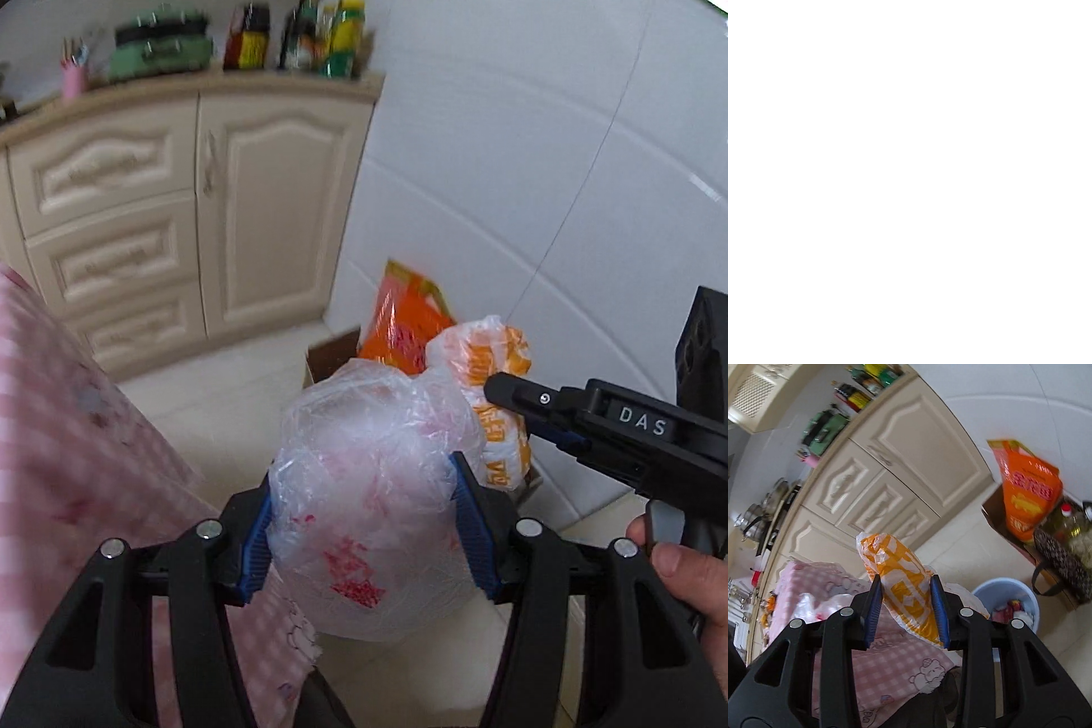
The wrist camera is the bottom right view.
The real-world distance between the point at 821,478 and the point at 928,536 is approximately 71.5 cm.
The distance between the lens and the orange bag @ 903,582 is 10.9 cm.
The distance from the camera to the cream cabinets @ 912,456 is 72.5 cm.
